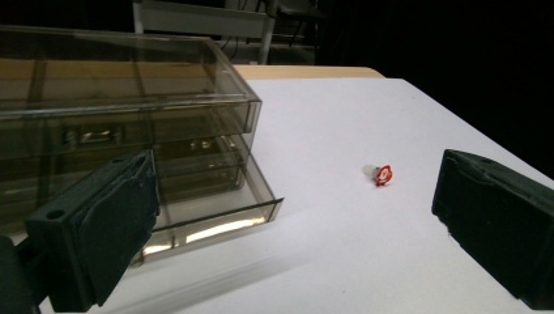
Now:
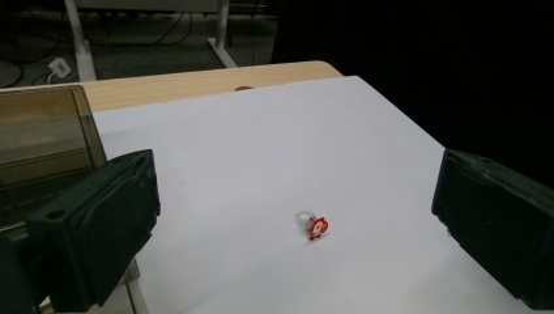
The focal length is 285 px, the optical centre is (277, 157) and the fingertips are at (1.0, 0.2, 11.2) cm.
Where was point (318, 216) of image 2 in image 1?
[384, 164]
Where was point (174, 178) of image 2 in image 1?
[259, 130]
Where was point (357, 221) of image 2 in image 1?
[416, 179]
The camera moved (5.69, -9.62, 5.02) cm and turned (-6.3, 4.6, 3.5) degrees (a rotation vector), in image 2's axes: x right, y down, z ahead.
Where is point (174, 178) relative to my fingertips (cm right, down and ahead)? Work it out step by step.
In image 1: (259, 130)
Lens distortion: small
Without the rotation = (259, 130) rotated by (6.3, -4.6, -3.5) degrees = (233, 99)
Shift in y = 99 - 178 = -79 px
Pixels from centre = 99 - 157 = -58 px
Depth = (focal length · move down - pixels from centre · move ahead) / shift = (285 · (-9.62) - (-58) · 5.02) / (-79) = (-2741.7 - (-291.16)) / (-79) = -2450.54 / (-79) = 31.0 cm
Right of the camera = (x - centre x) · depth / focal length = (174 - 277) · 31.0 / 285 = -11.2 cm
Down from the camera = (y - centre y) · depth / focal length = (178 - 157) · 31.0 / 285 = 2.3 cm
Offset = (right, down, depth) - fingertips = (-11.2, 2.3, 31.0) - (1.0, 0.2, 11.2) = (-12.2, 2.1, 19.8) cm
Between the fingers? no
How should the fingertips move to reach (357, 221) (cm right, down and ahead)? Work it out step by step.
In image 1: (416, 179)
Lens distortion: small
Without the rotation = (416, 179) rotated by (6.3, -4.6, -3.5) degrees = (389, 140)
Shift in y = 140 - 221 = -81 px
Pixels from centre = 140 - 157 = -17 px
Depth = (focal length · move down - pixels from centre · move ahead) / shift = (285 · (-9.62) - (-17) · 5.02) / (-81) = (-2741.7 - (-85.34)) / (-81) = -2656.36 / (-81) = 32.8 cm
Right of the camera = (x - centre x) · depth / focal length = (357 - 277) · 32.8 / 285 = 9.2 cm
Down from the camera = (y - centre y) · depth / focal length = (221 - 157) · 32.8 / 285 = 7.4 cm
Offset = (right, down, depth) - fingertips = (9.2, 7.4, 32.8) - (1.0, 0.2, 11.2) = (8.2, 7.2, 21.6) cm
Between the fingers? no
